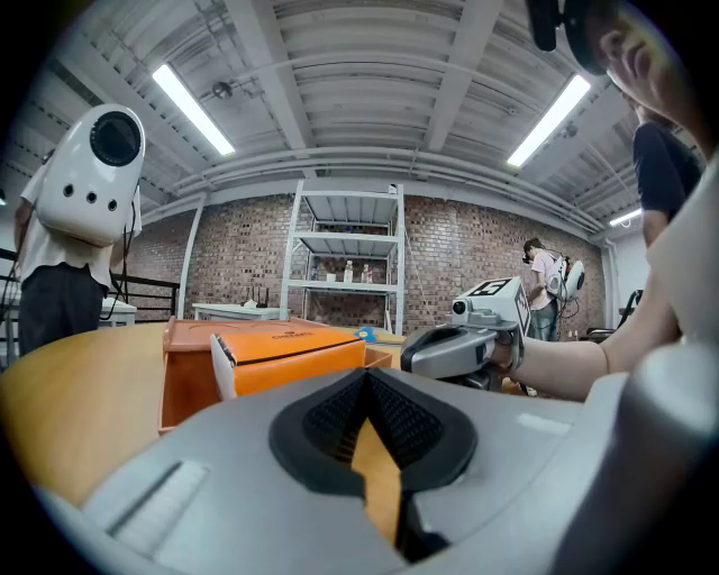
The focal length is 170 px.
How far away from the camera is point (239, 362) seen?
4.62 inches

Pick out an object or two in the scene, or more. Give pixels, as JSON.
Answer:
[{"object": "tissue box", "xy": [287, 352]}]

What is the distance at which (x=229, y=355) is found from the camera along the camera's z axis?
0.12 m
